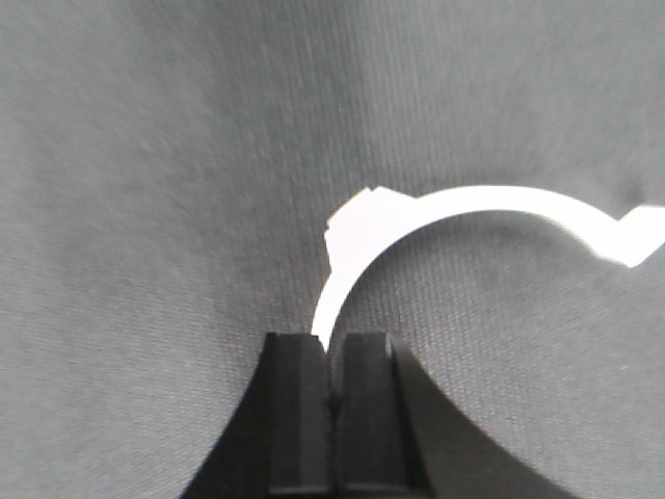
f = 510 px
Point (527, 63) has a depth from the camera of 0.170 metres.
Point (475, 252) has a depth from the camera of 0.179 metres.
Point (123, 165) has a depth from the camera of 0.180 metres.
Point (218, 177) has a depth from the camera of 0.178 metres.
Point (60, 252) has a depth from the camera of 0.184 metres.
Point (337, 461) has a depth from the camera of 0.074 metres.
